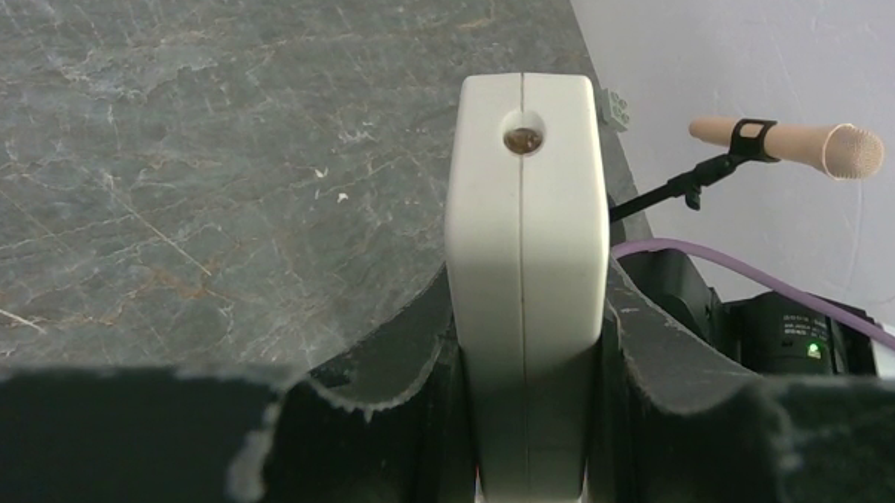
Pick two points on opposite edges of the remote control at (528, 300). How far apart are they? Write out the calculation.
Actual size ≈ 2.0 cm
Opposite edges: (452, 300), (604, 300)
Apparent size = 604 - 452 = 152 px
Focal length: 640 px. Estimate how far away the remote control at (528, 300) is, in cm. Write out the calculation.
Depth = focal length * actual size / apparent size = 640 * 2.0 / 152 = 8.4 cm
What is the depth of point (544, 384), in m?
0.094
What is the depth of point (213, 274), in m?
0.394
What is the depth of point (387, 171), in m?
0.539
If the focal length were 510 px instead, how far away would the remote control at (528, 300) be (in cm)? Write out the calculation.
Depth = focal length * actual size / apparent size = 510 * 2.0 / 152 = 6.7 cm
